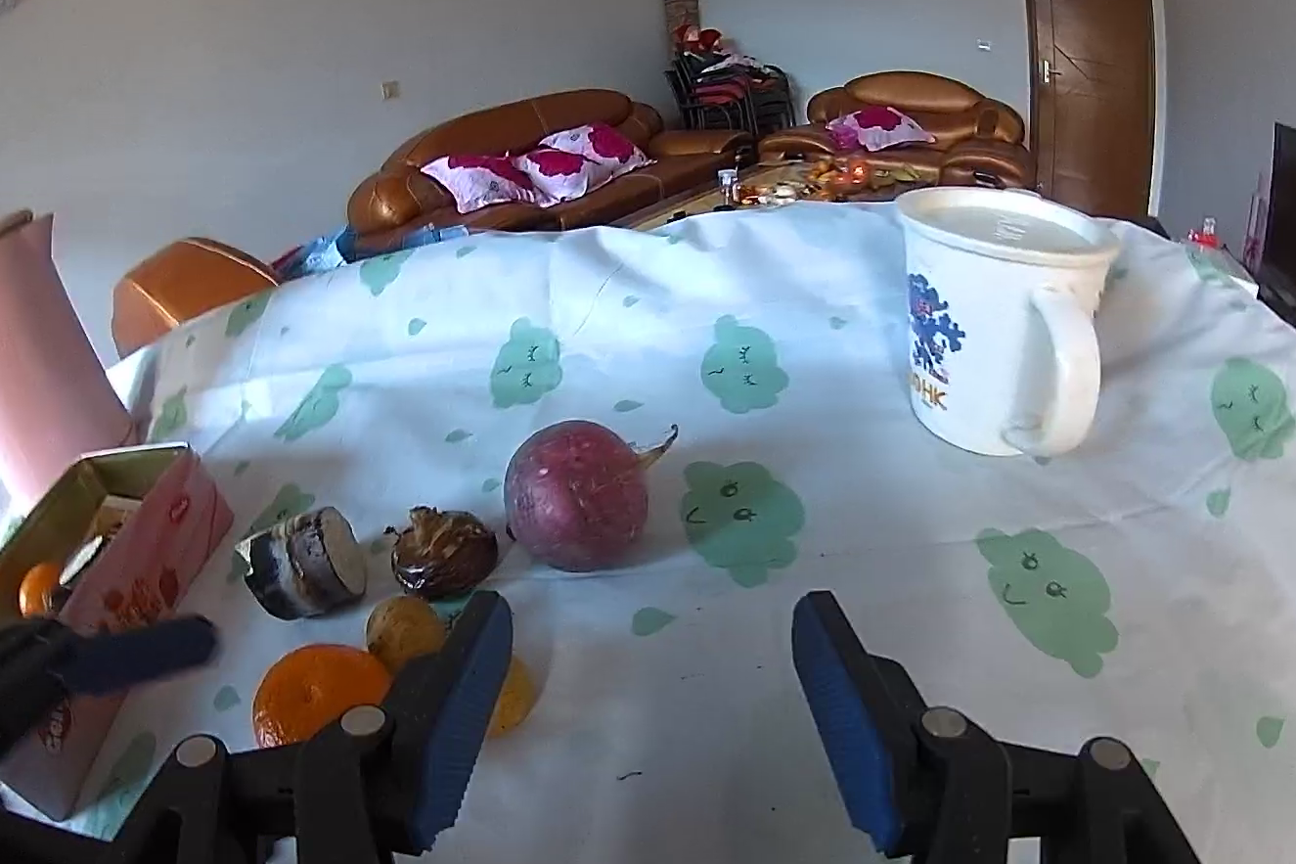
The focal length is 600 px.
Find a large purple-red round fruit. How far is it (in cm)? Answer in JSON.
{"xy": [573, 482], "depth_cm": 18.6}
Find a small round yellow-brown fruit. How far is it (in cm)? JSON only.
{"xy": [405, 628], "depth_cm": 17.0}
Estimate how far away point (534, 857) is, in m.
0.13
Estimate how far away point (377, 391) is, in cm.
33.8
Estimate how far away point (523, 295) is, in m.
0.35
